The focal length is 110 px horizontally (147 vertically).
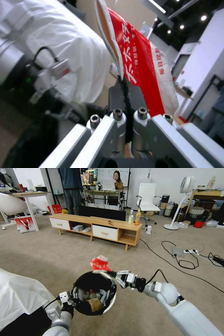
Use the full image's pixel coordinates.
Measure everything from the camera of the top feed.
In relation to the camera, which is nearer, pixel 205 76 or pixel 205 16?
pixel 205 76

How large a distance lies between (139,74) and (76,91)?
1.448ft

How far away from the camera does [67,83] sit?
50.2 cm

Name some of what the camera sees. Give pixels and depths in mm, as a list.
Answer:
- wrapper (137,63): 153 mm

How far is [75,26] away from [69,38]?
0.249 ft

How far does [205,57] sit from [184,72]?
0.706m

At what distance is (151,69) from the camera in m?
0.157

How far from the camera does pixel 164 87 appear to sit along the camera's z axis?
0.158 m

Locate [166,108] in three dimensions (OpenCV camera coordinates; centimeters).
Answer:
(7.5, 2.7, 15.6)

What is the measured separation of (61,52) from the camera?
18.66 inches

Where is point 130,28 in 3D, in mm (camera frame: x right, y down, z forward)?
(25, -57, 156)

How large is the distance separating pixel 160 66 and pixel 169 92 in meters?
0.030

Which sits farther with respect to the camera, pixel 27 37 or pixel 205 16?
pixel 205 16

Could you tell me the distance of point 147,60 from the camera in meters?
0.158

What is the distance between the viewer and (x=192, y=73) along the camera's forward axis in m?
3.488

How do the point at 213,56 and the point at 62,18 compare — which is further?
the point at 213,56

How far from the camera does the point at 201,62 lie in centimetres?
330.4

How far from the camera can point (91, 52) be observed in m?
0.586
